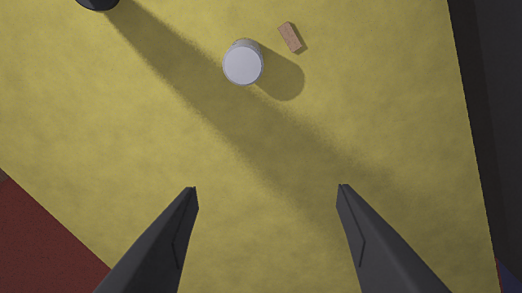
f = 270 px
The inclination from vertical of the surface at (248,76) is 90°.
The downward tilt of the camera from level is 64°.
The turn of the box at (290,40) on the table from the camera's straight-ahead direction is 32°.
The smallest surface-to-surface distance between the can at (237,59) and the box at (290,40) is 46 mm.
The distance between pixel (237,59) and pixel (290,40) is 139 mm.
